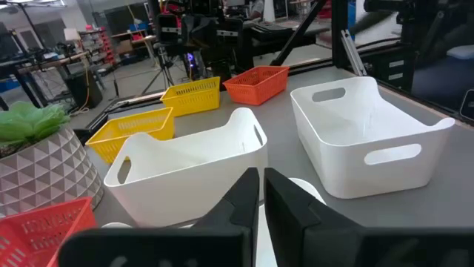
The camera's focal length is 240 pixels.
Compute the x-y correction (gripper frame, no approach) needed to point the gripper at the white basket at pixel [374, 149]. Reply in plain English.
In the gripper frame, pointing the fingers straight at the white basket at pixel [374, 149] calls for a shift of 0.134 metres to the right and 0.045 metres down.
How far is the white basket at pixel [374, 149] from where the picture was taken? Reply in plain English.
In this image, the depth of the white basket at pixel [374, 149] is roughly 0.254 metres.
